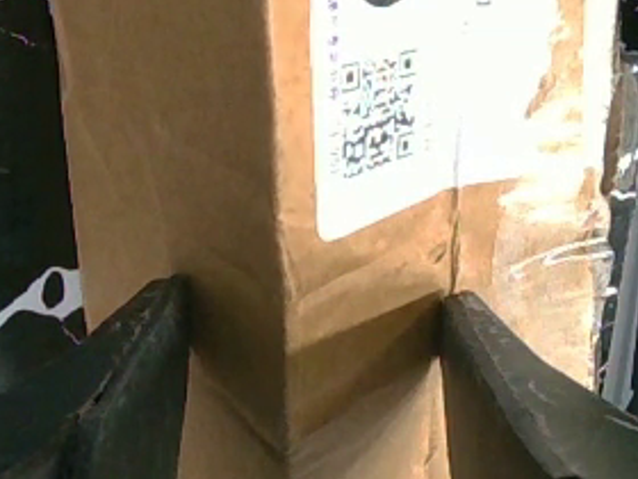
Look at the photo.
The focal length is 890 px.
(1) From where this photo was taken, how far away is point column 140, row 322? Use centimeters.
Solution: ~12.5 centimeters.
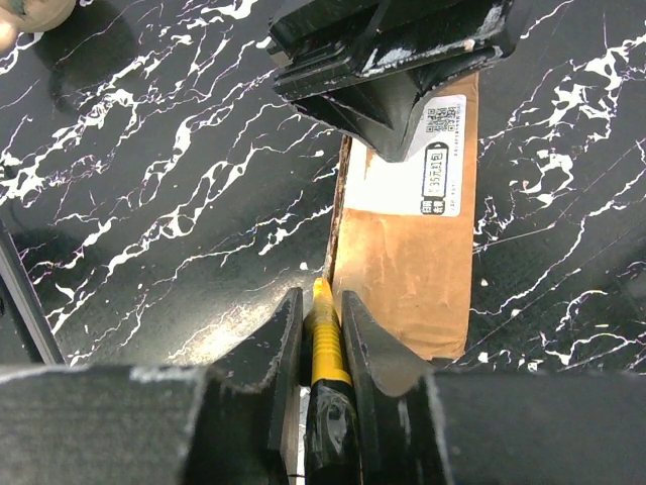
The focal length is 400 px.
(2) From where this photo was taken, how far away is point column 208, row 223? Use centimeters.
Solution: ~31.4 centimeters.
